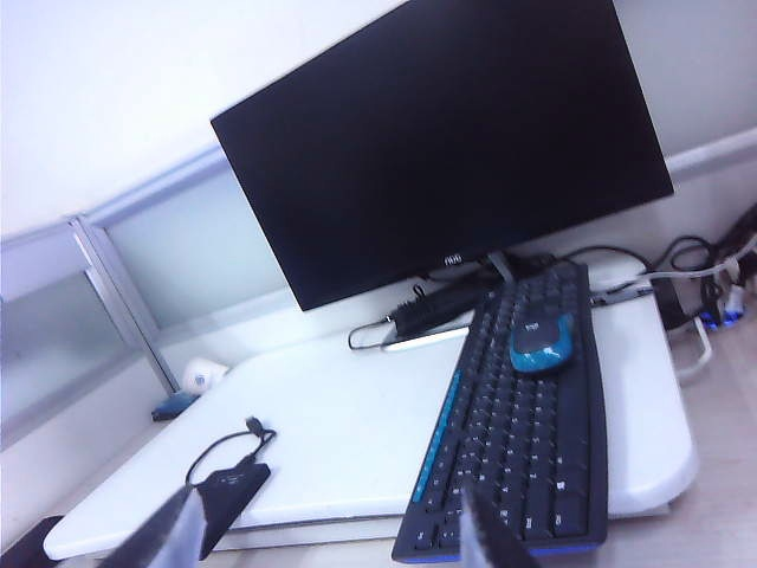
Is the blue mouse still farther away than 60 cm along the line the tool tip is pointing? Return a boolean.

false

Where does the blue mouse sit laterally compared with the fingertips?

14.0 cm to the right

